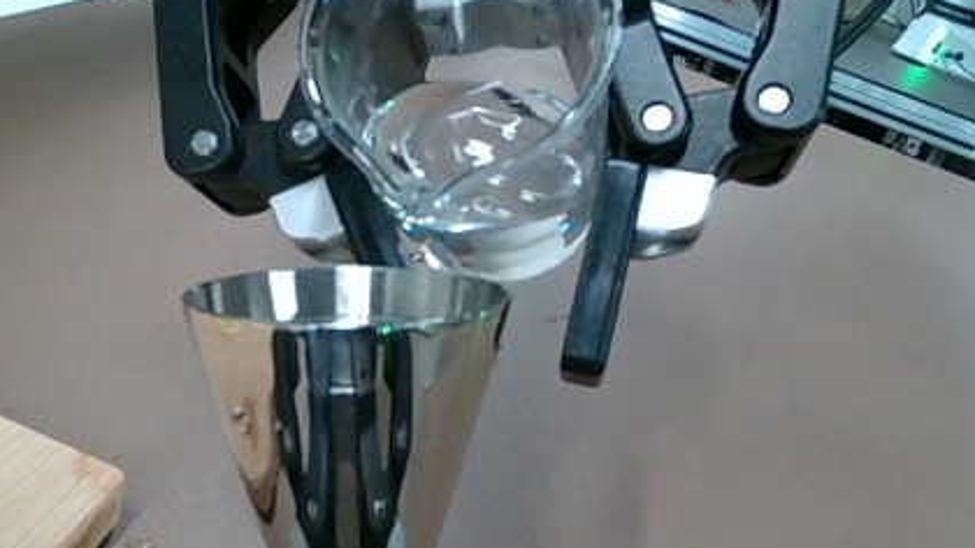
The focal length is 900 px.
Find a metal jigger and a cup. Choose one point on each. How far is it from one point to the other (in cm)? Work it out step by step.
Metal jigger: at (347, 372), depth ≈ 10.4 cm
Cup: at (465, 17), depth ≈ 17.2 cm
Difference in the image plane ≈ 6.5 cm
Depth difference = 17.2 - 10.4 = 6.8 cm
Distance = sqrt(difference in the image plane^2 + depth difference^2) = sqrt(6.5^2 + 6.8^2) = 9.4 cm
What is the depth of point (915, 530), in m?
0.378
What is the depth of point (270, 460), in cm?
11.0
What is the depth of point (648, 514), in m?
0.331
